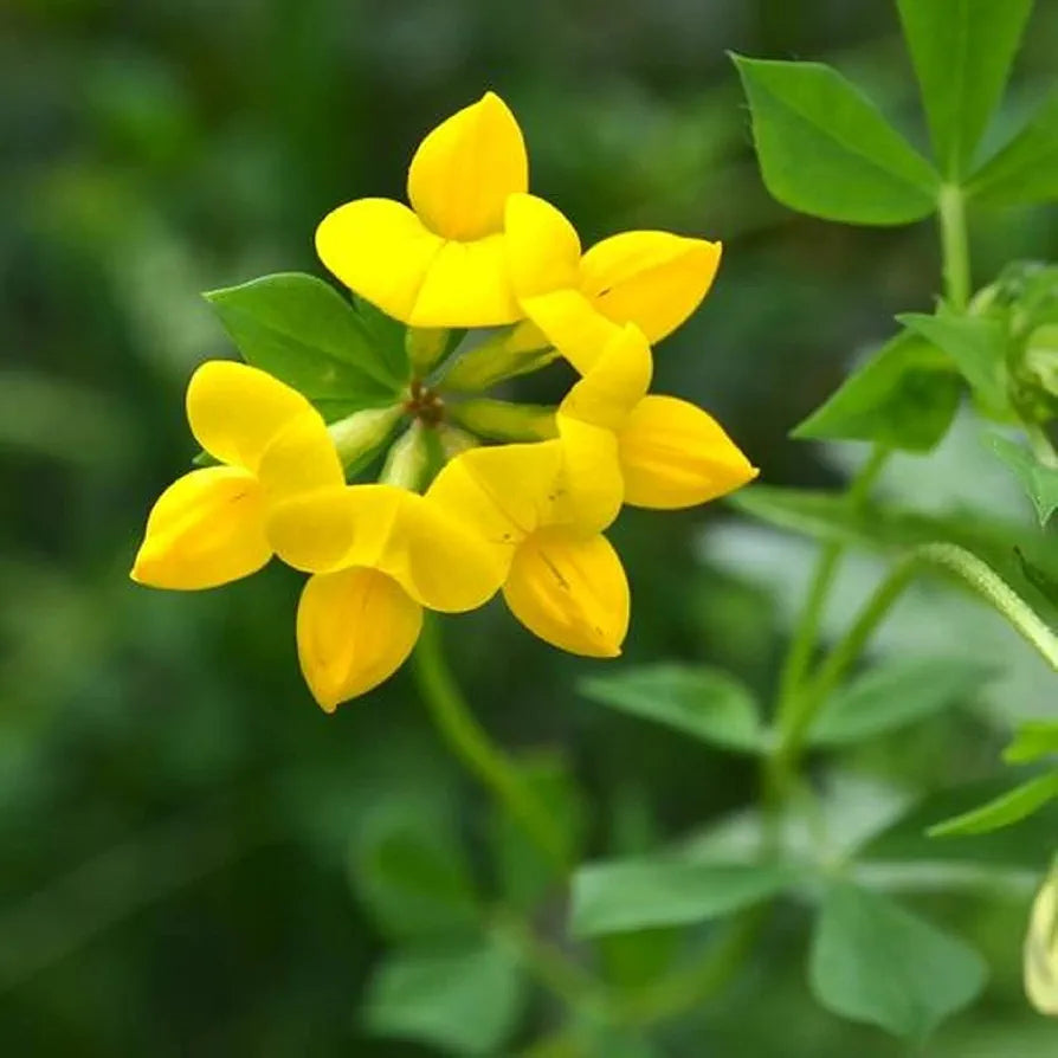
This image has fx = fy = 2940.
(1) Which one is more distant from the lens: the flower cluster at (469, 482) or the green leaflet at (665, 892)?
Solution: the green leaflet
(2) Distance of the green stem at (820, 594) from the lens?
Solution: 170 mm
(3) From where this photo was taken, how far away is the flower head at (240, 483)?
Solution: 138 mm
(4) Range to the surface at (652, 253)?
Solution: 136 mm
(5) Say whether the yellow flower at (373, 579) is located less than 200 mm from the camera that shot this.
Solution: yes
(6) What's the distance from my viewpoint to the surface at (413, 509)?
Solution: 134 mm
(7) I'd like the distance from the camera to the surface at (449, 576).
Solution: 136 mm
